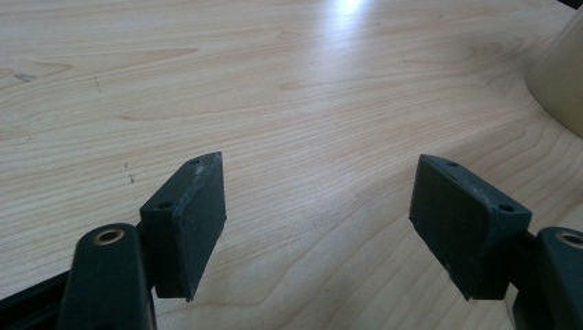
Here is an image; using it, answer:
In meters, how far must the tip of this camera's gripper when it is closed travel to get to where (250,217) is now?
0.035

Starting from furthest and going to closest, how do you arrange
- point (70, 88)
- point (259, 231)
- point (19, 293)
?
point (70, 88)
point (259, 231)
point (19, 293)

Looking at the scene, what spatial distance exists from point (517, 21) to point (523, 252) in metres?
0.411

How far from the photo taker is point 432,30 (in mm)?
291

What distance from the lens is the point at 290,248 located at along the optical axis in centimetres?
12.4

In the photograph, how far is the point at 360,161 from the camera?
162 mm

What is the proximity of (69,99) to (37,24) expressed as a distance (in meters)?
0.078

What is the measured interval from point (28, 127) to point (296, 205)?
12.9 cm

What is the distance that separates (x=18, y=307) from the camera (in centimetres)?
5.4

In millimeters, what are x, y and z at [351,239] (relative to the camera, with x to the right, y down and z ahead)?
(26, 33, 132)

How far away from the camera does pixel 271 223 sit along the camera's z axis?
130mm

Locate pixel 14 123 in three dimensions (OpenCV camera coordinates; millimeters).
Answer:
(-128, -20, 137)

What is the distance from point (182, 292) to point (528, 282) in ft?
0.253

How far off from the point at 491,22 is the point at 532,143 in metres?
0.210

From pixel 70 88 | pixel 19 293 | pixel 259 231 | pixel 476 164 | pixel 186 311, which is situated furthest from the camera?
pixel 476 164

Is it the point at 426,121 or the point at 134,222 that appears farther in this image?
the point at 426,121

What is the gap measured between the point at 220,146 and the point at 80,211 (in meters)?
0.065

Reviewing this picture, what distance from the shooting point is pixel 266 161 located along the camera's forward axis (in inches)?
5.91

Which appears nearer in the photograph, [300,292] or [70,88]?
[300,292]

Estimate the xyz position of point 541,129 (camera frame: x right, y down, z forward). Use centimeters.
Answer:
(18.1, -2.6, 21.5)

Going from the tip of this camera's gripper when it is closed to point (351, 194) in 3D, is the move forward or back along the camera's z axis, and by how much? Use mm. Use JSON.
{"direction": "forward", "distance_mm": 34}

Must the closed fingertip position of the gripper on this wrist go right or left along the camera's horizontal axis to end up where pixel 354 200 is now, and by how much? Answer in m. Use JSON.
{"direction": "right", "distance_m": 0.021}

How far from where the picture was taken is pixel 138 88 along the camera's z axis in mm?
166

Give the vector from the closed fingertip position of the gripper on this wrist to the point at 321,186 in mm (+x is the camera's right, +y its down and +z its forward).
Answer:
(5, 3, 34)

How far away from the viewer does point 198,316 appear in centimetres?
10.3

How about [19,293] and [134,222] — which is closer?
[19,293]

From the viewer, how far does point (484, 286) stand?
0.072 metres
